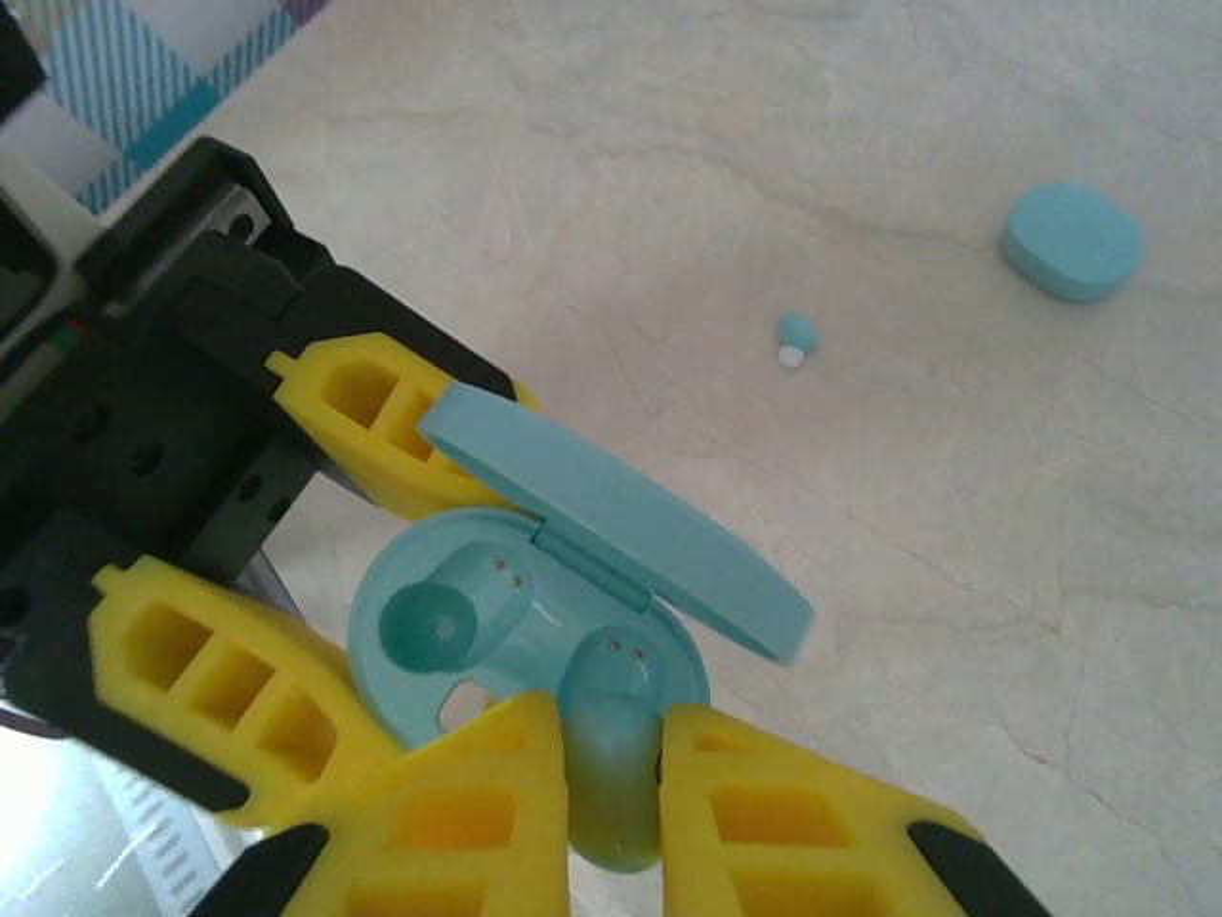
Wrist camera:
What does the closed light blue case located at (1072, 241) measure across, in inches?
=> 2.3 inches
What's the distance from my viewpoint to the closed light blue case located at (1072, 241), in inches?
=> 13.4 inches
